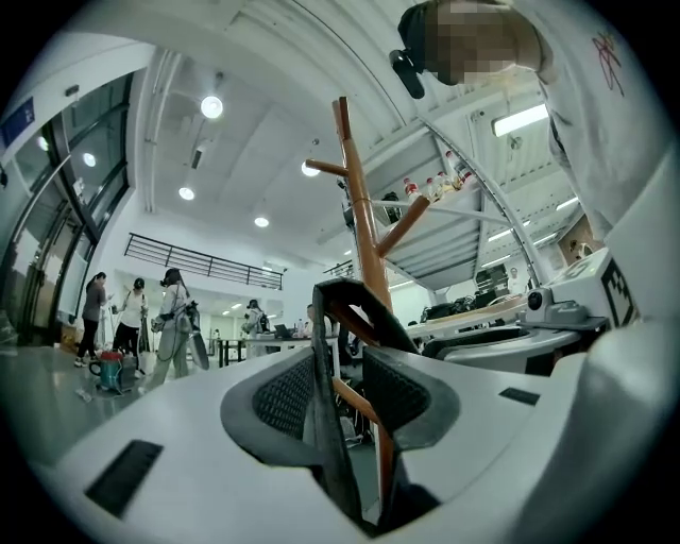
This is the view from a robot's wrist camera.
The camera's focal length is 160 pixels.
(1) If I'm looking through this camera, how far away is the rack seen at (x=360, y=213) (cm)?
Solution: 22.6 cm.
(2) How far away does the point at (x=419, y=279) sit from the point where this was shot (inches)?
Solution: 56.4 in.
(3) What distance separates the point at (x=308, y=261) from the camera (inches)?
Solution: 277.4 in.
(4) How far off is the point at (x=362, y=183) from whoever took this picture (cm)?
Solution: 24.5 cm.
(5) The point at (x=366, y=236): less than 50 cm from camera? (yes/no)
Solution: Yes.
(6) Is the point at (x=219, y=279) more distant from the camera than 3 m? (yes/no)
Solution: Yes.
